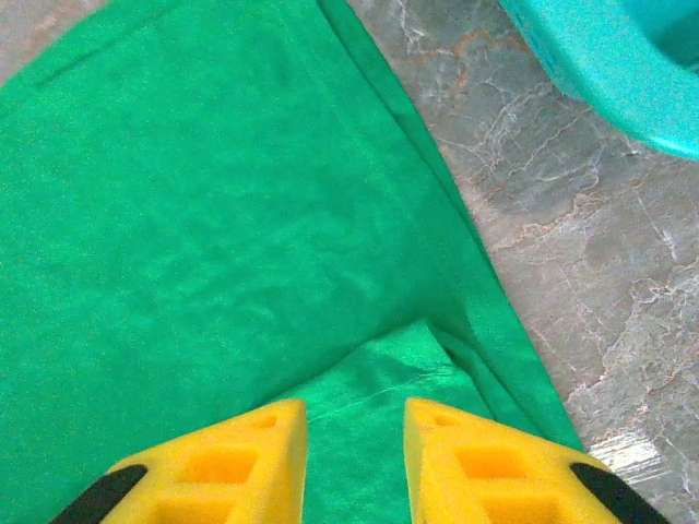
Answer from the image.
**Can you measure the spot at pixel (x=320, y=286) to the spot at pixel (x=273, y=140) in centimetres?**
Around 7.2 cm

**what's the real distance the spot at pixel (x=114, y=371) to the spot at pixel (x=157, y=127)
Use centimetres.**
Around 12.8 cm

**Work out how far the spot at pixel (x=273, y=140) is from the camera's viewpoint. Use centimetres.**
Around 19.9 cm

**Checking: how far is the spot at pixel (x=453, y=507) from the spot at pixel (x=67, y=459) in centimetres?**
Around 25.5 cm

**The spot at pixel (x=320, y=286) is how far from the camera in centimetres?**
Around 19.8 cm

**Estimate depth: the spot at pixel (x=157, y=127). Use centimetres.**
Around 21.0 cm

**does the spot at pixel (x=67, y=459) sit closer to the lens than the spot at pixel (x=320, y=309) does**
No

